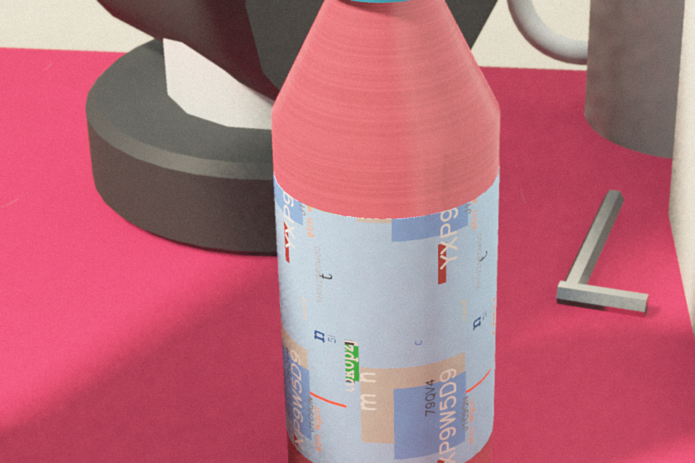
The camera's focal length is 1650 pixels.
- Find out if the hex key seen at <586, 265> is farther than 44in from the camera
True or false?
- False
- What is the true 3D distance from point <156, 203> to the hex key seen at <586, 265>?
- Approx. 6in
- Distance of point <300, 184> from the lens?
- Approx. 15in
